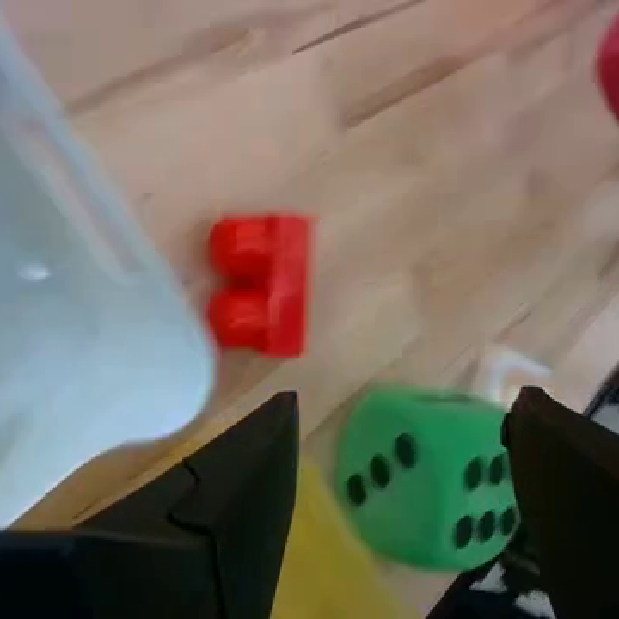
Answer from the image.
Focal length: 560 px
gripper-frame vertical shift to the red block located at (x=257, y=243)	0.1 inches up
measured fingertip distance to the yellow block located at (x=318, y=587)	9.8 inches
the red block located at (x=257, y=243) offset from the fingertips along pointing direction	5.4 inches
